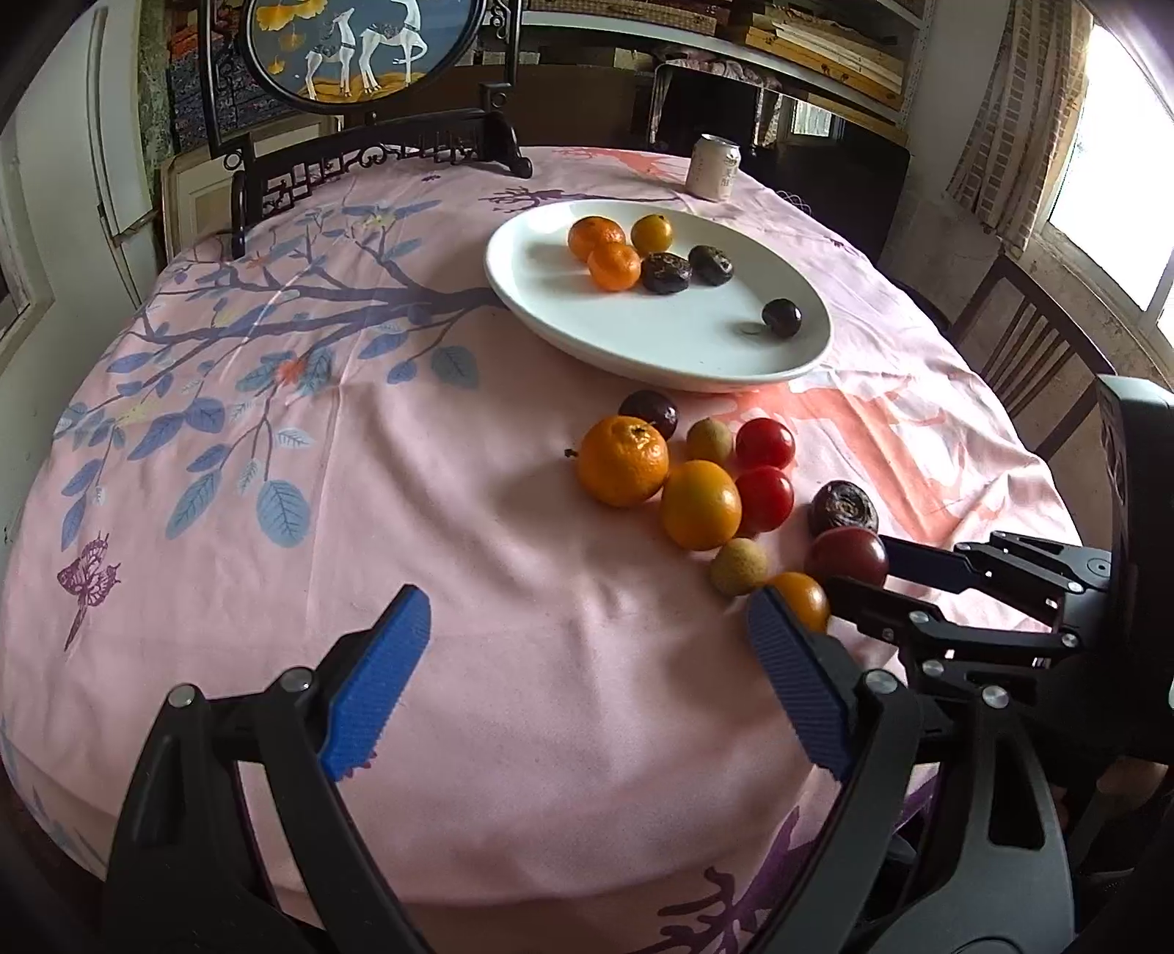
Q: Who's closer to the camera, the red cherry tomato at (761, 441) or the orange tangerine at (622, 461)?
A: Pretty sure it's the orange tangerine.
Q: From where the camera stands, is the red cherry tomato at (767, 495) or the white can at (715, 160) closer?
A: I'd say the red cherry tomato.
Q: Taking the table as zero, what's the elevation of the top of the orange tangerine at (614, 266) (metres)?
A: It reaches 0.04 m.
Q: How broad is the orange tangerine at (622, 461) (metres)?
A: Close to 0.04 m.
